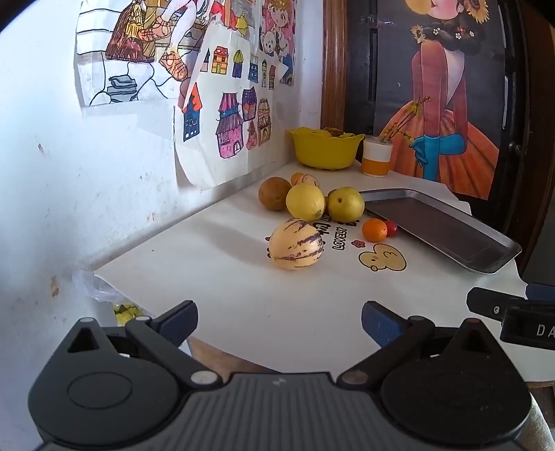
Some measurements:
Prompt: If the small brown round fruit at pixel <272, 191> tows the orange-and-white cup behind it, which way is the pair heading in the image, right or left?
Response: Left.

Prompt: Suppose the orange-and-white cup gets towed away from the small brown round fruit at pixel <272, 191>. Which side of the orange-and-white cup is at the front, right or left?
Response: Right.

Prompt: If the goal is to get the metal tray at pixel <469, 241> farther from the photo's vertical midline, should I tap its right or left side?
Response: Left.

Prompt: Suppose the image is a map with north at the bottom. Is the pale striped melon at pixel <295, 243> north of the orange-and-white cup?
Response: Yes.

